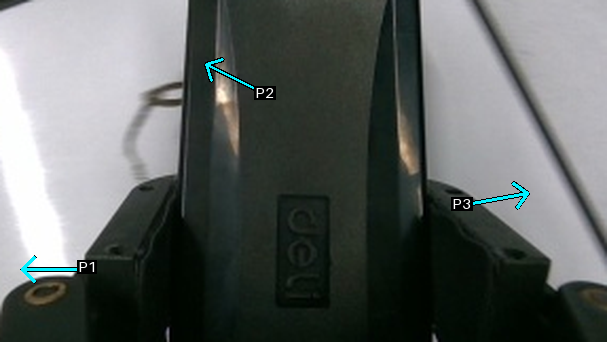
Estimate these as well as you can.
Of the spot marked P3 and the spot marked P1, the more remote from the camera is the spot marked P3.
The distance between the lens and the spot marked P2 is 81 millimetres.
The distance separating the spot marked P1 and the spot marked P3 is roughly 131 millimetres.
